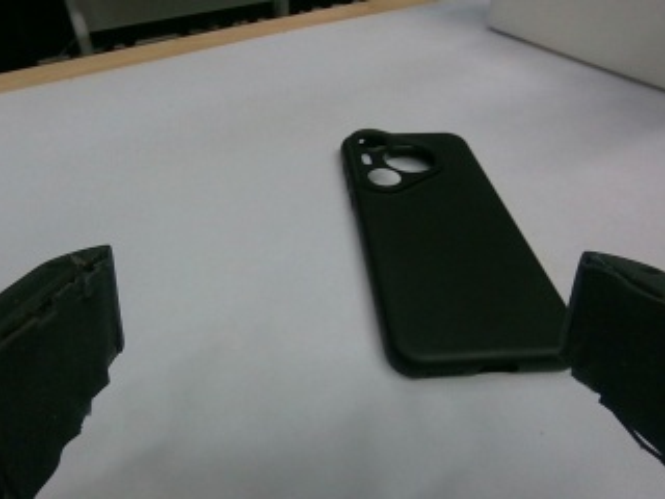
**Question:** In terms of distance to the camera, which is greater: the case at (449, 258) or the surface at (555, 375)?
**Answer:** The case at (449, 258).

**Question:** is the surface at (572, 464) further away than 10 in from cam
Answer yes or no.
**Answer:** No.

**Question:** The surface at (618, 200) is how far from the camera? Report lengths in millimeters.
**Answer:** 262 mm.

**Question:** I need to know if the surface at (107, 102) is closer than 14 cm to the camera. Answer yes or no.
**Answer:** No.

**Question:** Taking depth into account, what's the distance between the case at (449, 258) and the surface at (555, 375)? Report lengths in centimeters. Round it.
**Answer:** 6 cm.

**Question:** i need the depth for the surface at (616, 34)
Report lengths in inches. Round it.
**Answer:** 15 in.

